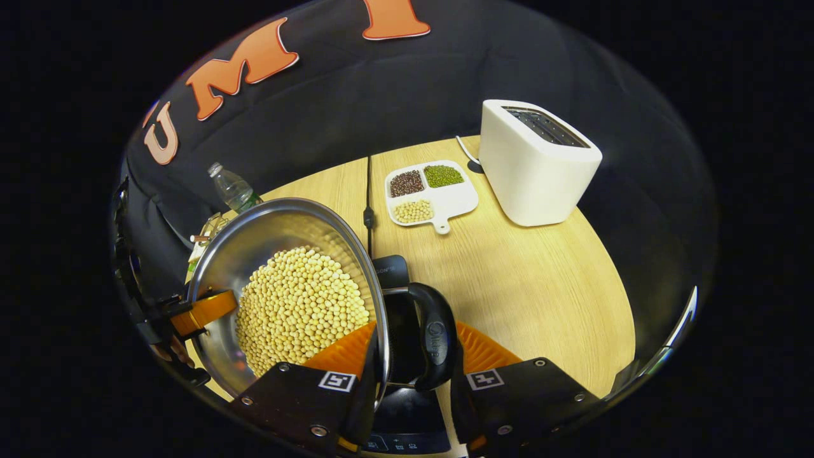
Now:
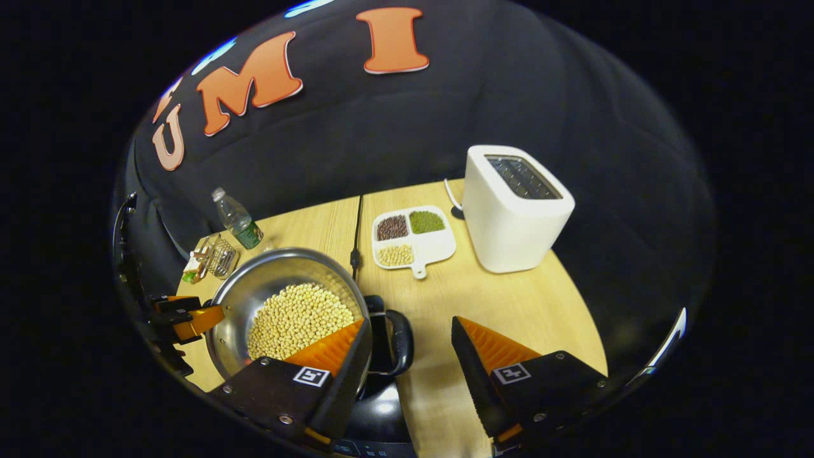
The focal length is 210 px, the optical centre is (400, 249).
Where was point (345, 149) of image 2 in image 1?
[347, 110]
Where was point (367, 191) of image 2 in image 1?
[375, 152]
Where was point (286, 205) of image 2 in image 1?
[286, 175]
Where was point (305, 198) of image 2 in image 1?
[306, 165]
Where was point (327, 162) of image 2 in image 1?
[328, 125]
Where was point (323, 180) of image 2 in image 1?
[324, 145]
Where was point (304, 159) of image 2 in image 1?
[304, 124]
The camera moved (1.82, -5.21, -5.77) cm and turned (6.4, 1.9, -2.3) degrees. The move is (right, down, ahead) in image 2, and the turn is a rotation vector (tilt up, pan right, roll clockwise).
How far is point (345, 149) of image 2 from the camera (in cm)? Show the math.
Match in image 1: (347, 110)
Lens distortion: too large to triangulate
Depth ≈ 56.5 cm
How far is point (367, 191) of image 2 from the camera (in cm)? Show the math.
Match in image 1: (375, 152)
Lens distortion: too large to triangulate
Depth ≈ 71.3 cm
